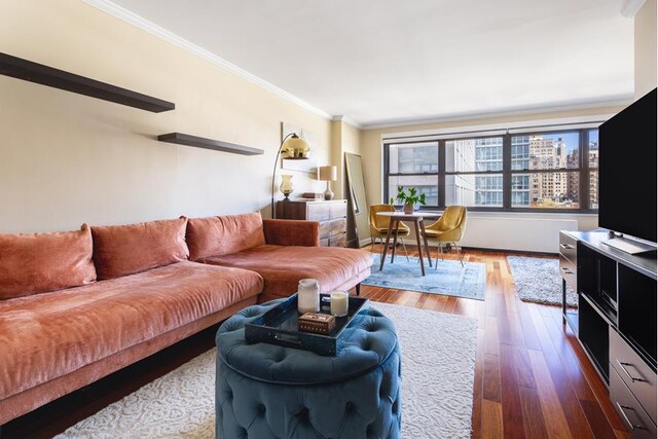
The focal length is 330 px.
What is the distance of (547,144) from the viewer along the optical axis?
5.65m

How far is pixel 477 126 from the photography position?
232 inches

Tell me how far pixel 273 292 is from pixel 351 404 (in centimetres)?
144

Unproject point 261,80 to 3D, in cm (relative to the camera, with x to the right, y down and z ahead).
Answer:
(-84, -172, 407)

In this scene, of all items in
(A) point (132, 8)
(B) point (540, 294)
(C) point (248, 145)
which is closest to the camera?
(A) point (132, 8)

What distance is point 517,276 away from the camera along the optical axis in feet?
13.3

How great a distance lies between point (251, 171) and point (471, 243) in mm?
4175

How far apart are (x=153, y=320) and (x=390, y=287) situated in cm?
254

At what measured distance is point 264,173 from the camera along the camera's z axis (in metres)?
4.27

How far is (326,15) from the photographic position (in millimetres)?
2650

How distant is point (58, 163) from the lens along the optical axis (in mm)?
2244

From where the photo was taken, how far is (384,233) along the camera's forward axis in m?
5.17

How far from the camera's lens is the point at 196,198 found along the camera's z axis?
3.29 m

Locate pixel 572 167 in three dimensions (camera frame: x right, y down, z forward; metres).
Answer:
(4.07, -0.88, 5.49)

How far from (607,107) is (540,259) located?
2604 mm

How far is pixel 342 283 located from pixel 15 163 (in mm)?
2320

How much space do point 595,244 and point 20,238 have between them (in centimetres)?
330

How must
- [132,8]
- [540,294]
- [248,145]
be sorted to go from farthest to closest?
[248,145] > [540,294] > [132,8]

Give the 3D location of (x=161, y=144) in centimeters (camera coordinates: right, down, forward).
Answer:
(-149, -67, 293)

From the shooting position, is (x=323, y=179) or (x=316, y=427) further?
(x=323, y=179)

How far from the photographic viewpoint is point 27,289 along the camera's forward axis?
1.77 m

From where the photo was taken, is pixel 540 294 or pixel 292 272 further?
pixel 540 294
